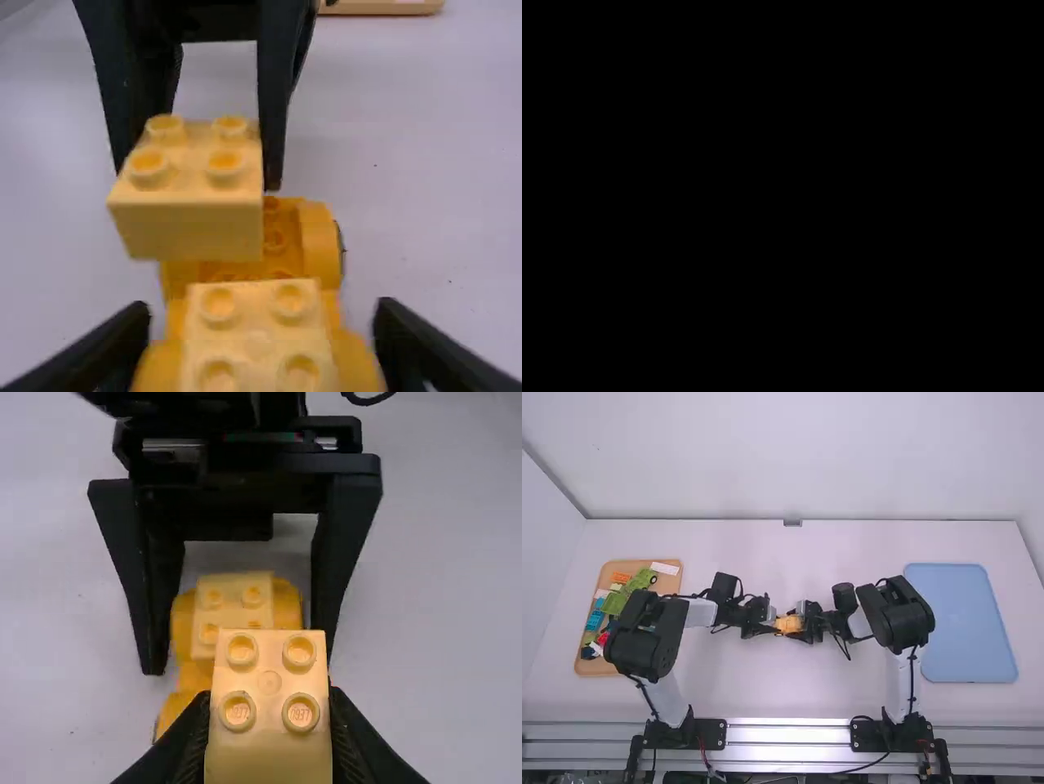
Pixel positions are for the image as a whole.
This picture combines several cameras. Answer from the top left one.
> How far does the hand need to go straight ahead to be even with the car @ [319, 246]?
1.0 cm.
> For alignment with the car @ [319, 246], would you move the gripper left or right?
Right.
